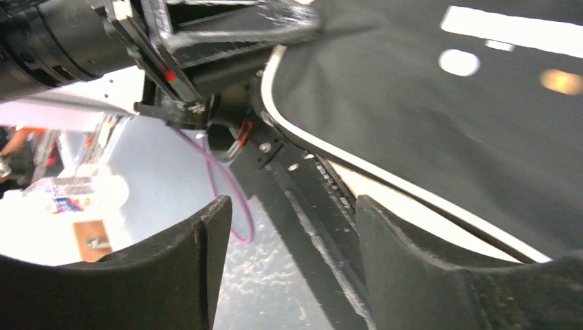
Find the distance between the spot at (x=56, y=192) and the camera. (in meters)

around 0.568 meters

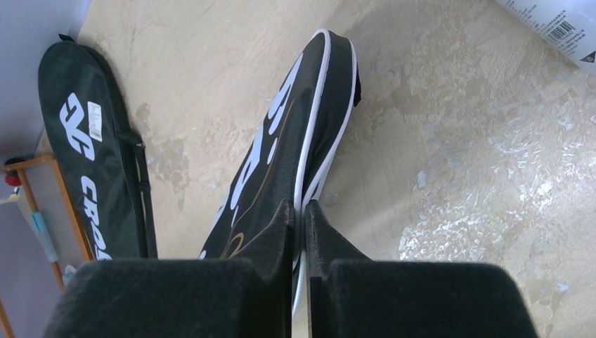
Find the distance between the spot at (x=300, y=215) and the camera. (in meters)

around 0.118 meters

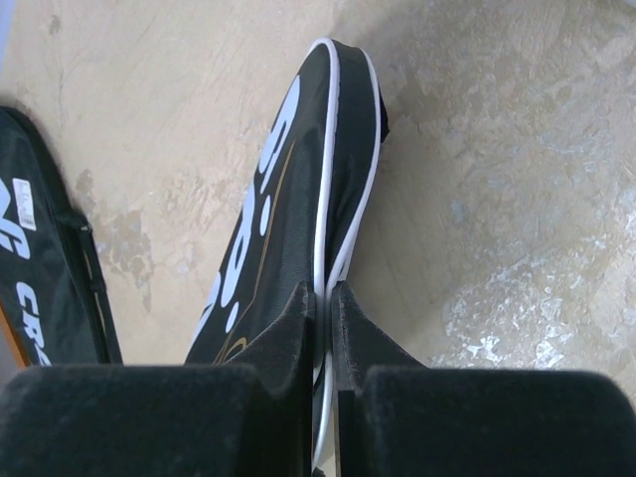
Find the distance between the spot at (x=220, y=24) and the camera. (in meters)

around 0.351 meters

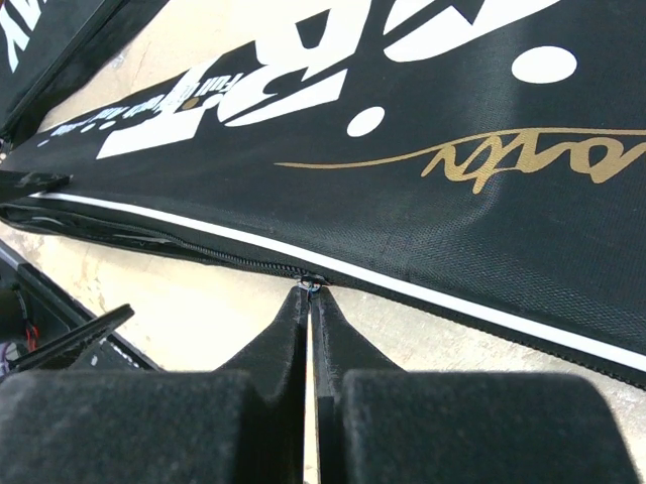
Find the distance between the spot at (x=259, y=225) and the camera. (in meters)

around 0.152 meters

